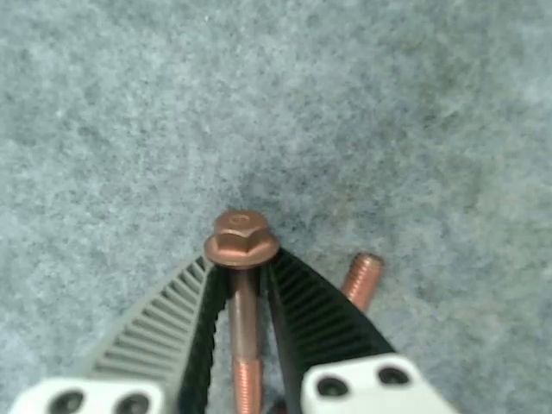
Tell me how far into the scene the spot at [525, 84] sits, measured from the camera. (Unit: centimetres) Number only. 9.7
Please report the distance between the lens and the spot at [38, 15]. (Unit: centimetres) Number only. 9.1
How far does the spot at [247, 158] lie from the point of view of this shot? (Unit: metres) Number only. 0.103
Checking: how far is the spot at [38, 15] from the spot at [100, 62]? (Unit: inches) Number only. 0.7
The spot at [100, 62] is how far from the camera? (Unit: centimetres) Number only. 9.5
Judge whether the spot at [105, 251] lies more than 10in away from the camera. No
